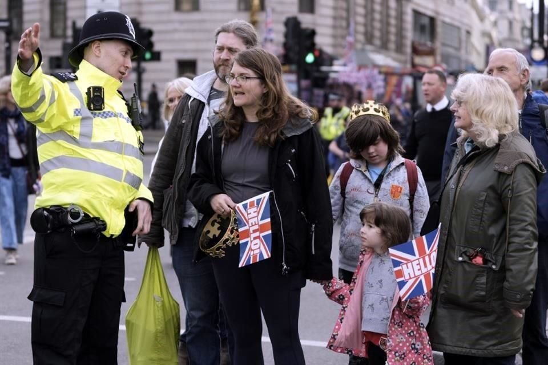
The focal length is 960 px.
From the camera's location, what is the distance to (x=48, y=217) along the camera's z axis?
4.43 metres

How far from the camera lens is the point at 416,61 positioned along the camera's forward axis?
59.9 m

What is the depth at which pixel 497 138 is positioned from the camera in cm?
468

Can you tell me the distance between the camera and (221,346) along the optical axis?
20.1ft

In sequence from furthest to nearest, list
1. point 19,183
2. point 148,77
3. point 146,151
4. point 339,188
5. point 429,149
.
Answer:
1. point 148,77
2. point 146,151
3. point 19,183
4. point 429,149
5. point 339,188

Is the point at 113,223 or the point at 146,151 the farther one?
the point at 146,151

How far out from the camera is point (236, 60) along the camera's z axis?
4824mm

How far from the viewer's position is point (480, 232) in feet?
15.2

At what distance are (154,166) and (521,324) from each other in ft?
7.59

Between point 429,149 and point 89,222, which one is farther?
point 429,149

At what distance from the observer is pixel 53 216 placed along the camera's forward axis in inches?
175

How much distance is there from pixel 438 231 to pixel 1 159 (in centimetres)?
734

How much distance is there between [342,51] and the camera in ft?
156

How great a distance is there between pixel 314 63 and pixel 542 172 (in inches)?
686

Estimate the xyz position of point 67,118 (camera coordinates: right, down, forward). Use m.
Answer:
(-0.95, -0.29, 4.42)

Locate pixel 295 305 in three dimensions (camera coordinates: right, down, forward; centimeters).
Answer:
(11, 63, 488)

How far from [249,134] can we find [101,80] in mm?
788

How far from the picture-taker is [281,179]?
15.6 ft

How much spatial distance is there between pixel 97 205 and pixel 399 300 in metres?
1.63

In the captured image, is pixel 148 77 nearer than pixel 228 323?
No

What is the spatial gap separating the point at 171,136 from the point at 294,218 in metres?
1.09

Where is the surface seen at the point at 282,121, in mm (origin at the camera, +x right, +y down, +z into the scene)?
(41, -306, 4789)

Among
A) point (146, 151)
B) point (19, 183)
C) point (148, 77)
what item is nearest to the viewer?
point (19, 183)
